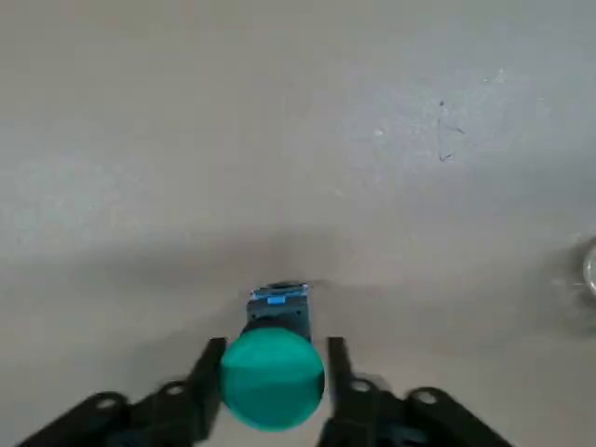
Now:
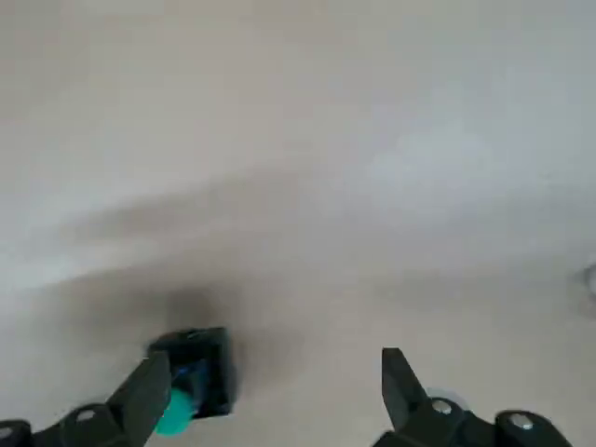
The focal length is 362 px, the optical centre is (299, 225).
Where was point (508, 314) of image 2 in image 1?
[432, 323]
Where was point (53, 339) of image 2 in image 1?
out of view
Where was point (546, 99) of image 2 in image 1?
out of view
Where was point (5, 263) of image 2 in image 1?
out of view
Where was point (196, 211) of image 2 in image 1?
out of view
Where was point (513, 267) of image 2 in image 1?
[447, 239]
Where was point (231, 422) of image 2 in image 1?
out of view
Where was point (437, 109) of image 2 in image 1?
out of view
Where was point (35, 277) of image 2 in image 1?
out of view
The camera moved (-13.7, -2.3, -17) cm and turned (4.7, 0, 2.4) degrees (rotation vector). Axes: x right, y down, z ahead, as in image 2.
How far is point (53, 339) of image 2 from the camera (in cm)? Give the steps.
Match in image 1: out of view, so can't triangulate
Depth ≈ 37.7 cm
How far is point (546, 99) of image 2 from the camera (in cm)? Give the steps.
Match in image 1: out of view, so can't triangulate
Depth ≈ 36.4 cm
